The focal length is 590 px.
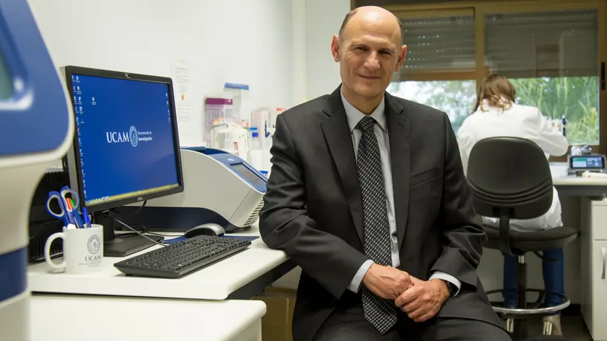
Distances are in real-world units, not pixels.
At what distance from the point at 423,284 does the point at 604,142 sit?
3.31m

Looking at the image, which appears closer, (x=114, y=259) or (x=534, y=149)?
(x=114, y=259)

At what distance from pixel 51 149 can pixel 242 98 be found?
2.64 m

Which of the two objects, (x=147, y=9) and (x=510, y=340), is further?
(x=147, y=9)

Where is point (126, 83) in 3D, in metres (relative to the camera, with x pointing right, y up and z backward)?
(-0.46, 0.23, -1.51)

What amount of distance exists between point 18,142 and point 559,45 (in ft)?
14.7

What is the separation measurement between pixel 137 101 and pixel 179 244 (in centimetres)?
41

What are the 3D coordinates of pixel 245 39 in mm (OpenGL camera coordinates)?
(-320, 720, -3197)

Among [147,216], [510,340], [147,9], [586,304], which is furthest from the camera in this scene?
[586,304]

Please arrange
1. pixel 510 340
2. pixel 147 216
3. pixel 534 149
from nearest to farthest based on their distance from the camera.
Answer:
pixel 510 340 < pixel 147 216 < pixel 534 149

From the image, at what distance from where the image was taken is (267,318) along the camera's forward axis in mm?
2121

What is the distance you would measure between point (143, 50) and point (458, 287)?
1.36m

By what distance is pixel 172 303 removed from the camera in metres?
1.11

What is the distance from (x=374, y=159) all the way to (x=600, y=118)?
10.6 feet

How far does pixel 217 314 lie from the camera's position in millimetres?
1027

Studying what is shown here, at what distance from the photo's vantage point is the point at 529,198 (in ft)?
8.52

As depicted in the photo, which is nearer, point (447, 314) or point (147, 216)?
point (447, 314)

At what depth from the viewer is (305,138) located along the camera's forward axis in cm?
155

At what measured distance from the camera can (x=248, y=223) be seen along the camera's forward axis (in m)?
1.79

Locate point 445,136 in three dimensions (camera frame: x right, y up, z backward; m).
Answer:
(0.39, 0.09, -1.61)

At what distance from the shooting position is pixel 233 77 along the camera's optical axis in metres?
2.98

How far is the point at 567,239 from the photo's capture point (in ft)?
8.88

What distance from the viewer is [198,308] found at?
1.07 meters
